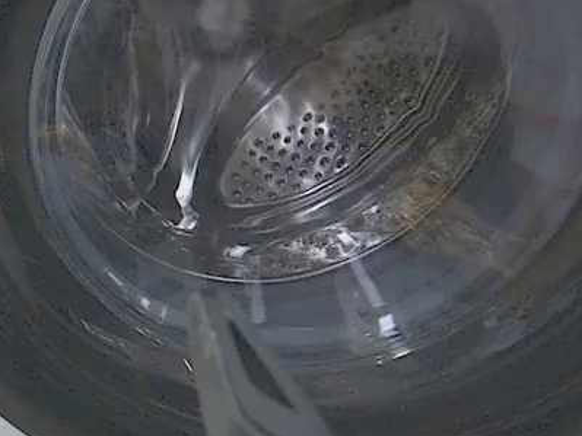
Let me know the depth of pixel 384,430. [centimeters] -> Around 46 centimeters.
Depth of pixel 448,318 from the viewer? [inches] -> Around 18 inches.
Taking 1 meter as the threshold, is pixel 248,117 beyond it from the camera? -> No.
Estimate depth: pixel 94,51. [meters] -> Around 0.39 meters.
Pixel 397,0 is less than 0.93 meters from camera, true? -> Yes.
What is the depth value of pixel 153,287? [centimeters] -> Around 47 centimeters.
